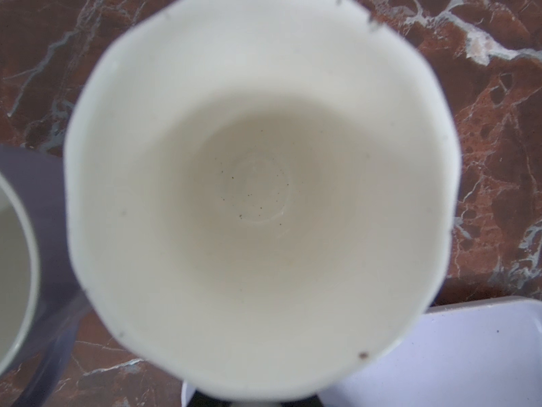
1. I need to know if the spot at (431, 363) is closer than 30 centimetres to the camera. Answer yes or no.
Yes
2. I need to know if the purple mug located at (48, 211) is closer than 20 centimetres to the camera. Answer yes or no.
Yes
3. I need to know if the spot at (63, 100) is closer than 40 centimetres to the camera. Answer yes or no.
Yes
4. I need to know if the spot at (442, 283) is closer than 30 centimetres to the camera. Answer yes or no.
Yes
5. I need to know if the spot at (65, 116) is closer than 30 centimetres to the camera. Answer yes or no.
Yes
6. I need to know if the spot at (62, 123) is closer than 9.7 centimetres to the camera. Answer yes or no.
No
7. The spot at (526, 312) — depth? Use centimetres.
The distance between the lens and the spot at (526, 312) is 17.9 centimetres.
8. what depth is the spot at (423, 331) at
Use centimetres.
The z-distance from the camera to the spot at (423, 331) is 17.3 centimetres.
